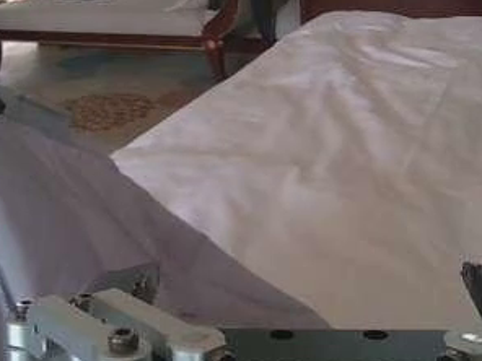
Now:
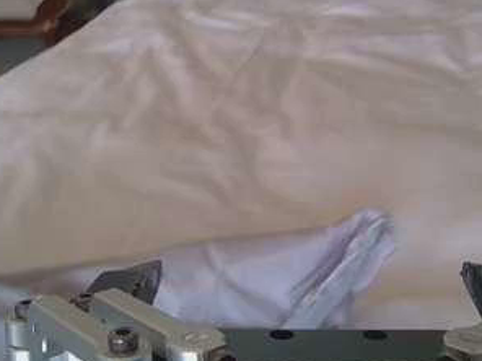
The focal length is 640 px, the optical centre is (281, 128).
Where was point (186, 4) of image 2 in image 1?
[363, 36]
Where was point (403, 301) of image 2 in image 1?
out of view
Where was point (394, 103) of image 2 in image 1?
out of view
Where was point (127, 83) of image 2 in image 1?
[312, 124]
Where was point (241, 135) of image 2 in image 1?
[442, 197]
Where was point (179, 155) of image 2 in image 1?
[377, 216]
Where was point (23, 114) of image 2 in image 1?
[211, 151]
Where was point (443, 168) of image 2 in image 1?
out of view
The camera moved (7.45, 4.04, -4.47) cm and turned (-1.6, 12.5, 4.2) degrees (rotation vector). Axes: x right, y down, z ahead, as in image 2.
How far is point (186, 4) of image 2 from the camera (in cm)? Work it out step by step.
In image 1: (363, 36)
Lens distortion: small
Without the rotation = (363, 36) rotated by (1.6, -12.5, -4.2) degrees = (215, 17)
Parallax in x = 215 - 186 = 29 px
Pixels from centre = 215 - 281 = -66 px
Depth = (focal length * move right - pixels from centre * move ahead) / parallax = (640 * 7.45 - (-66) * (-4.47)) / 29 = (4768 - 295.02) / 29 = 4472.98 / 29 = 154.2 cm
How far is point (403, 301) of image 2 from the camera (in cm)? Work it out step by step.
In image 1: out of view, so can't triangulate
Depth by eye: about 49.7 cm
